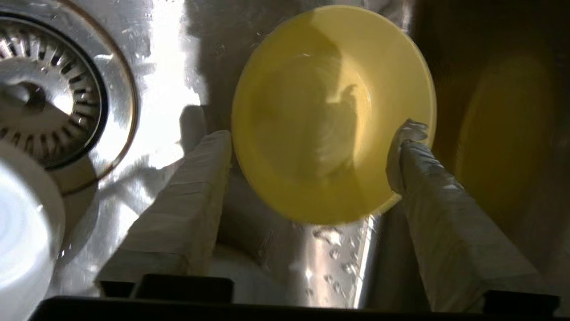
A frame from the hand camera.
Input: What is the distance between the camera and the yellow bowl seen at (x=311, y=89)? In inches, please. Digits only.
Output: 7
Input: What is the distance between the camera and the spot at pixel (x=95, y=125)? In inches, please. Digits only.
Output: 7
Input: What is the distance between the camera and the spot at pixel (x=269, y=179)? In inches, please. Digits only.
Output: 7
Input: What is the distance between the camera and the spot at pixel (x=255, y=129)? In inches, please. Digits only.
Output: 7
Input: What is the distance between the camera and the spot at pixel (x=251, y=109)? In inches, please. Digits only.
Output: 7
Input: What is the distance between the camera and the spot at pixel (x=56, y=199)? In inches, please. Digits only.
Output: 6
